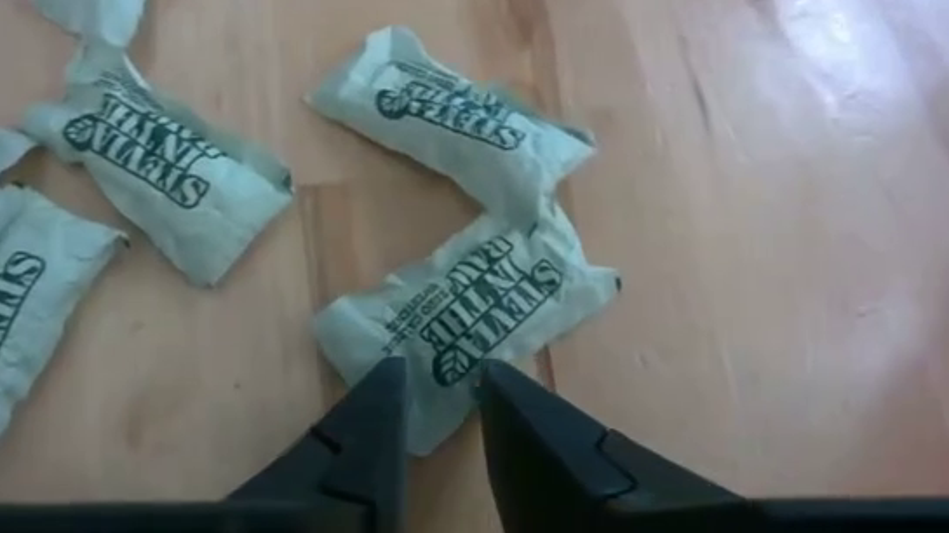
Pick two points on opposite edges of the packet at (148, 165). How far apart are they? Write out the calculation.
Actual size ≈ 2.4 cm
Endpoints: (113, 205), (193, 115)
Size in the image = √((193 - 113)² + (205 - 115)²) = 120 px
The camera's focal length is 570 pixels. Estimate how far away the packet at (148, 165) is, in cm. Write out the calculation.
Distance from the camera = focal length · actual size / size in the image = 570 · 2.4 / 120 = 11.4 cm
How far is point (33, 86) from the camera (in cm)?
12.0
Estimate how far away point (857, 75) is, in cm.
14.6
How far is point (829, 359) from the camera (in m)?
0.122
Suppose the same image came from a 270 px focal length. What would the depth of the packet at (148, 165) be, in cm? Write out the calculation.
Distance from the camera = focal length · actual size / size in the image = 270 · 2.4 / 120 = 5.4 cm
